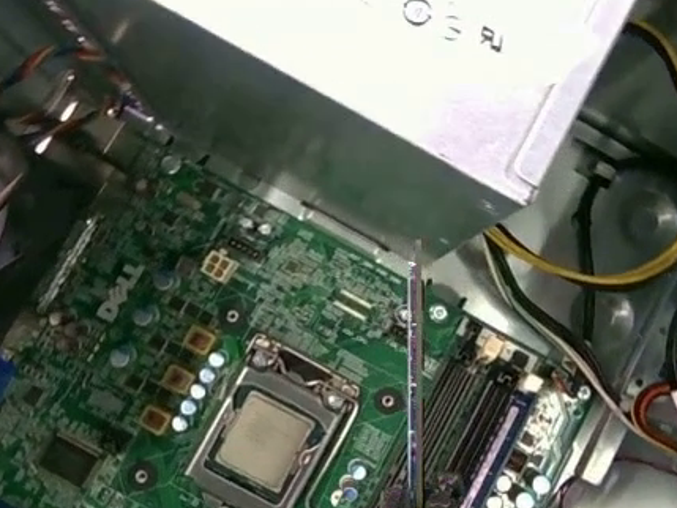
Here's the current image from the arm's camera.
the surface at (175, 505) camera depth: 26 centimetres.
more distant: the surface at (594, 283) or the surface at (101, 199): The surface at (101, 199).
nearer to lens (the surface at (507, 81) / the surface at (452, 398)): The surface at (507, 81).
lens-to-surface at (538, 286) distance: 28 centimetres.
